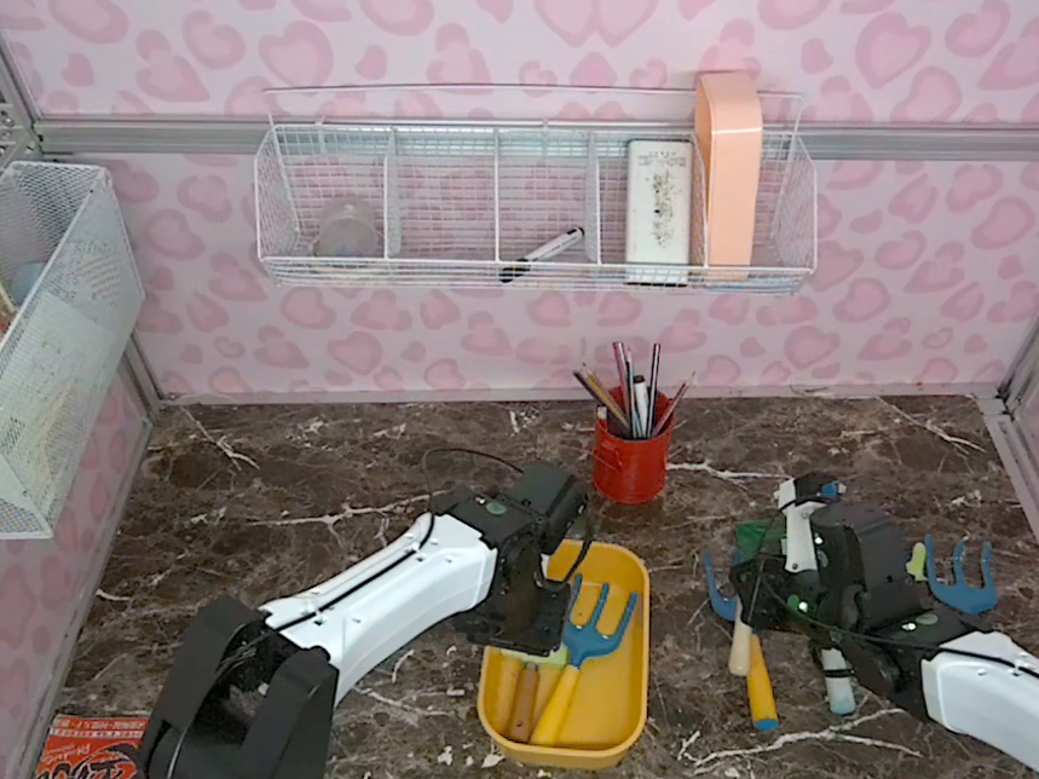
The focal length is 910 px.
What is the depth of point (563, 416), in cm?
121.3
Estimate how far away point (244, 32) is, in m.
0.908
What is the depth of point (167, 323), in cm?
118.5
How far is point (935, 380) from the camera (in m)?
1.266
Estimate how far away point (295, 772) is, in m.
0.502
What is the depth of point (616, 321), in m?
1.181
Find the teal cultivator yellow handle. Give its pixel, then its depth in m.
(962, 593), 1.037 m
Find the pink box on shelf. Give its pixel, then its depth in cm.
(727, 101), 83.6 cm
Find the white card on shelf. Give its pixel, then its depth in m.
(661, 174), 0.937 m
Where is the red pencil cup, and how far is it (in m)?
(629, 451), 1.071 m
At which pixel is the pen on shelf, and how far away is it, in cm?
(572, 237), 100.7 cm
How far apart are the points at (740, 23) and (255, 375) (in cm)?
75.7
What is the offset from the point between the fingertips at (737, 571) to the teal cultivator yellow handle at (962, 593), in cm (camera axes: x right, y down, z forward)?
28.5, 3.9, 12.5
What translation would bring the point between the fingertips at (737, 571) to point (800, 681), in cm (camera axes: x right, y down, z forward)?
7.7, 12.2, 4.8
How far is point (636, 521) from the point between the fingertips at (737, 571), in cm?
20.9
